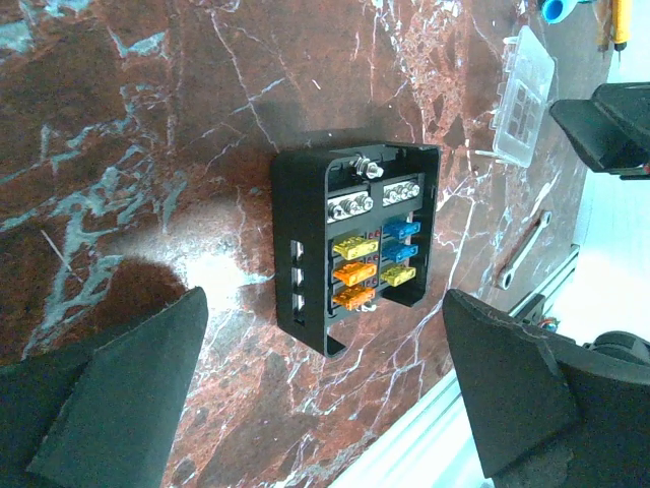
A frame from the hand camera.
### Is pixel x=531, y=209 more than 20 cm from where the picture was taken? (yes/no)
yes

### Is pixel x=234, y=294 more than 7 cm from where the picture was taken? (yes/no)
yes

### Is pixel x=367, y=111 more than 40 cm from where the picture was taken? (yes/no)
no

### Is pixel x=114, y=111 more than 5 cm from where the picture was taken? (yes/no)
yes

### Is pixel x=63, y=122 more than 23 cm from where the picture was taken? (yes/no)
no

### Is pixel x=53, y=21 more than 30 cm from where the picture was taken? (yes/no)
no

